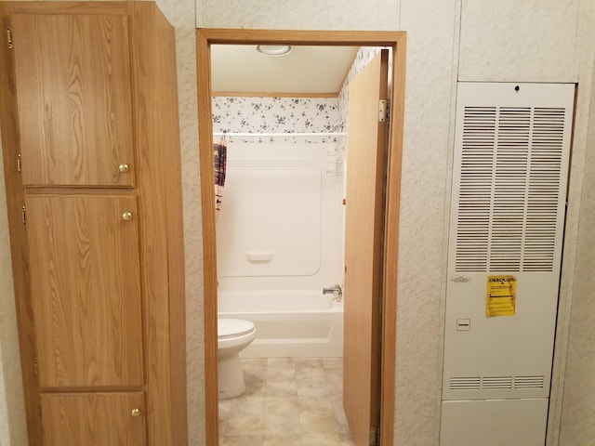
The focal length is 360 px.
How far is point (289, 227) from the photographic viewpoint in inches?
150

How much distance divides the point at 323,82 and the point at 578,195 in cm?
242

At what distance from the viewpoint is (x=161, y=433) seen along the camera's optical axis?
137 cm

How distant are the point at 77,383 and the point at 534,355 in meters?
1.96

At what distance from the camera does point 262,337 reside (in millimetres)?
3305

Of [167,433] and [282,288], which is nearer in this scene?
[167,433]

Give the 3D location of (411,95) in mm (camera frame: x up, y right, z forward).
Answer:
(550, 490, 1554)

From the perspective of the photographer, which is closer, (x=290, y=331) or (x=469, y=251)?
(x=469, y=251)

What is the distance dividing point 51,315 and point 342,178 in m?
2.79

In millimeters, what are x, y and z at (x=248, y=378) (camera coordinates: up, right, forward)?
(-1262, -396, 2924)

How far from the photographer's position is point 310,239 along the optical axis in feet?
12.5

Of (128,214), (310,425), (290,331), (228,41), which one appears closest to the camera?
(128,214)

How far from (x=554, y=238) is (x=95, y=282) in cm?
193

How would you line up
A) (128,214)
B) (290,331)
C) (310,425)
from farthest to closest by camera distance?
(290,331)
(310,425)
(128,214)

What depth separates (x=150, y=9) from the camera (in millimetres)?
1209

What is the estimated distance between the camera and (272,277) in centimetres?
384

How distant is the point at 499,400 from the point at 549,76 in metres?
1.49

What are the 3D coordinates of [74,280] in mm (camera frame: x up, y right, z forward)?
(-206, -800, 1297)

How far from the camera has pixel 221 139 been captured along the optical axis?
10.7ft

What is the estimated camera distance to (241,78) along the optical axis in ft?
11.0

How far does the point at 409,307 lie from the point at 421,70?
104 cm

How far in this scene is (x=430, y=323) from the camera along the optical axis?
65.4 inches

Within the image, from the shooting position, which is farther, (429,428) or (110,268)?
(429,428)
